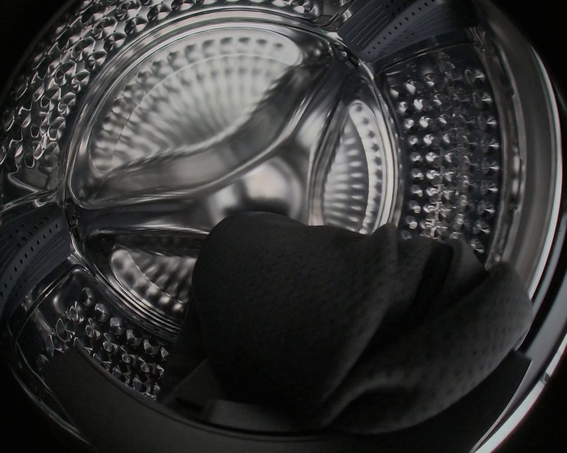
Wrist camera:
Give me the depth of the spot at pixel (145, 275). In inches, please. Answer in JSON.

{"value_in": 5}

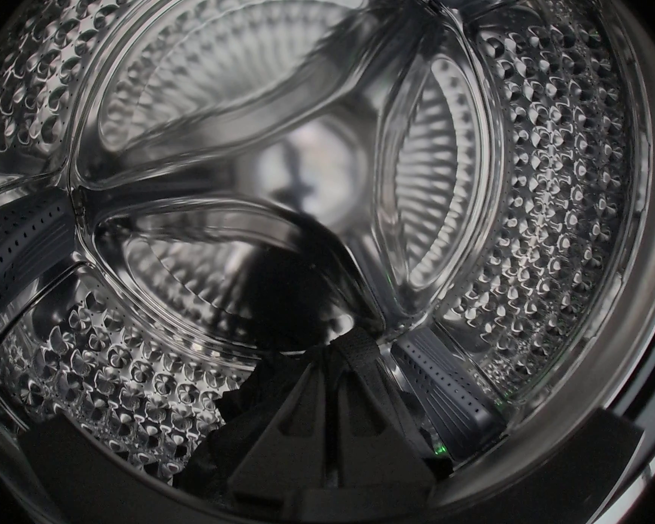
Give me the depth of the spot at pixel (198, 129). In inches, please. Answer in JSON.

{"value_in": 4}

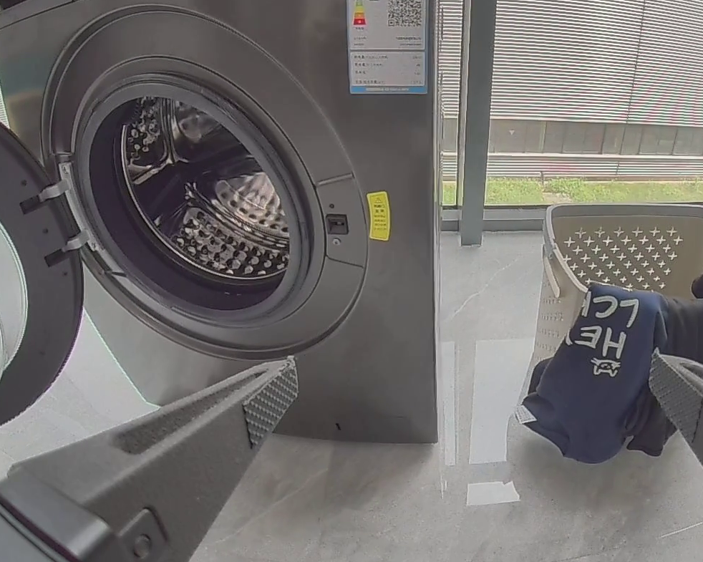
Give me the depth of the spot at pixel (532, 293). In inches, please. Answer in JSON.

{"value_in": 35}

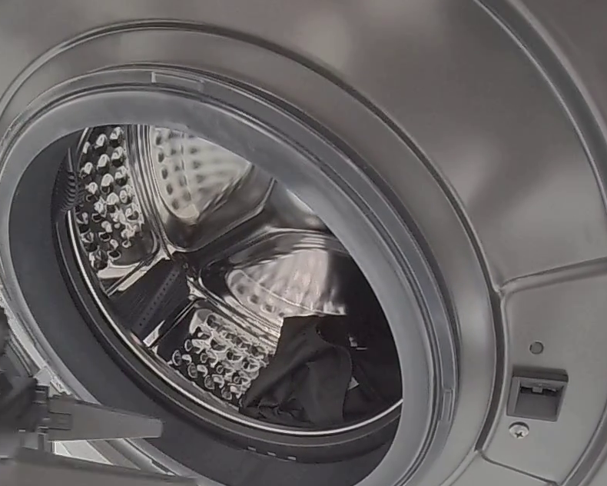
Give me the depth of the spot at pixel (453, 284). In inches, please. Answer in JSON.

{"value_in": 6}

